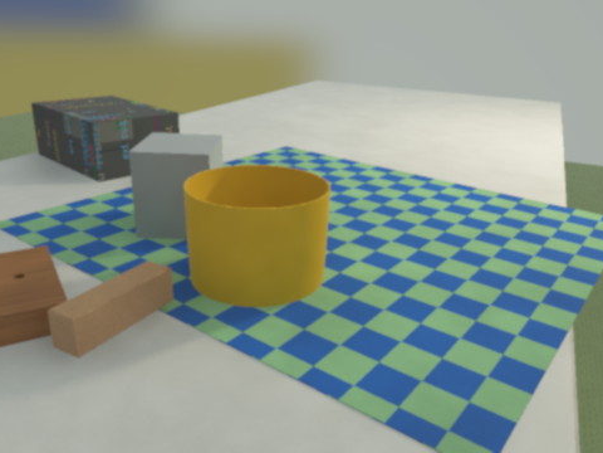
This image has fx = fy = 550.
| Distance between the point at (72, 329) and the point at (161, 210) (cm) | 14.0 cm |
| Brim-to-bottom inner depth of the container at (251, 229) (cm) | 5.5 cm |
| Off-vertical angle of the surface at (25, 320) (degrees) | 0° |
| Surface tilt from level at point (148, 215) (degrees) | 90° |
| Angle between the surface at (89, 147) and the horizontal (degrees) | 89° |
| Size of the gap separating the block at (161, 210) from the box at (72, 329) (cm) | 7.7 cm |
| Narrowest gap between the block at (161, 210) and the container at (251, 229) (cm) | 2.0 cm |
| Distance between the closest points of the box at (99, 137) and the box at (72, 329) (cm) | 22.3 cm |
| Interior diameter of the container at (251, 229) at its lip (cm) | 8.1 cm |
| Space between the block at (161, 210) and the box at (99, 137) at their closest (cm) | 9.3 cm |
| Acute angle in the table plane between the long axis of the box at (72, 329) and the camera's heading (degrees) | 29° |
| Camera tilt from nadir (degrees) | 68° |
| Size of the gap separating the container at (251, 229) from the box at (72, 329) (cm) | 1.6 cm |
